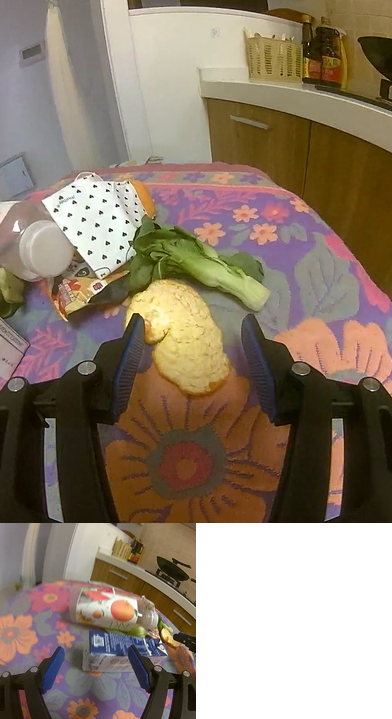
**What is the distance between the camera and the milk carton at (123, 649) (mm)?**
131mm

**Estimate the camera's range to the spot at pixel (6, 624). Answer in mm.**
160mm

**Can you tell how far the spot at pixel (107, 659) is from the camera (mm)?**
125mm

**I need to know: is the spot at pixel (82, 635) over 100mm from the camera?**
yes

